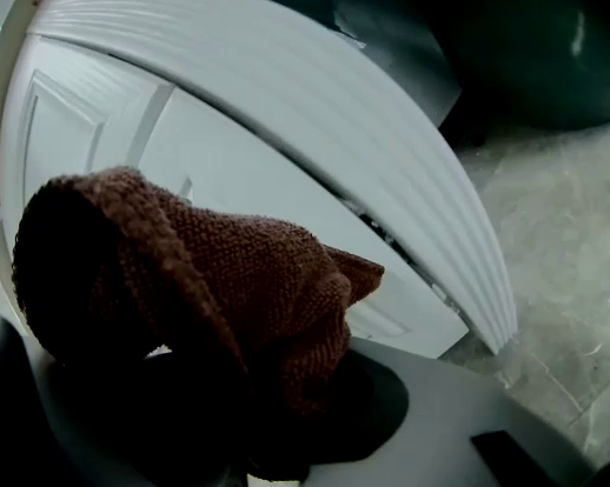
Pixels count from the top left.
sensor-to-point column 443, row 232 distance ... 80 millimetres
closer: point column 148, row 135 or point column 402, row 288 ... point column 148, row 135
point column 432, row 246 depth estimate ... 83 millimetres
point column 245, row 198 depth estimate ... 68 millimetres
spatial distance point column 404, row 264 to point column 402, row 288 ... 18 millimetres
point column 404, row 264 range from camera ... 91 millimetres
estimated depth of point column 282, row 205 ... 70 millimetres
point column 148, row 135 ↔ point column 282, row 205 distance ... 69 millimetres
